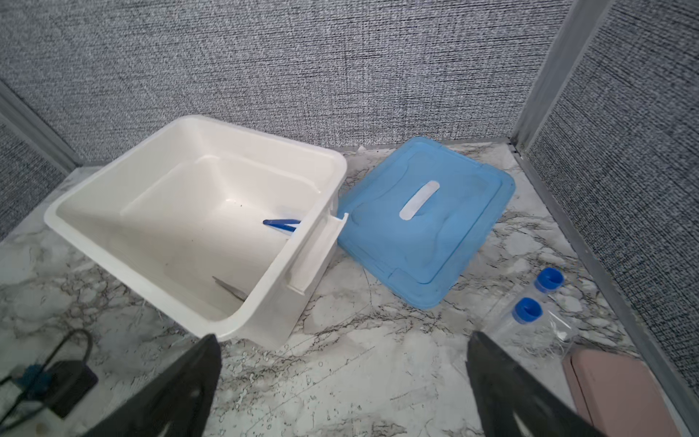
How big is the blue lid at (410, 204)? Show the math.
Physical size ≈ 24.1 cm
Edges: (368, 174), (476, 251)
Apparent size = √((476 - 368)² + (251 - 174)²) = 133 px
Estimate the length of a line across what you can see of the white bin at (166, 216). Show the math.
Physical size ≈ 24.6 cm
Edges: (151, 302), (248, 129)
Apparent size = √((248 - 151)² + (302 - 129)²) = 198 px
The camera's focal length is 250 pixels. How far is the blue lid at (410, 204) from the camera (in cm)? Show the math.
Depth = focal length × physical size / apparent size = 250 × 24.1 / 133 = 45.3 cm
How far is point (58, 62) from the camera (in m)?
0.53
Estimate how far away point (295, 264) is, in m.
0.24
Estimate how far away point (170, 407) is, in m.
0.07
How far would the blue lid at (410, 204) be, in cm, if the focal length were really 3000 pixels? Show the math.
Depth = focal length × physical size / apparent size = 3000 × 24.1 / 133 = 543.6 cm
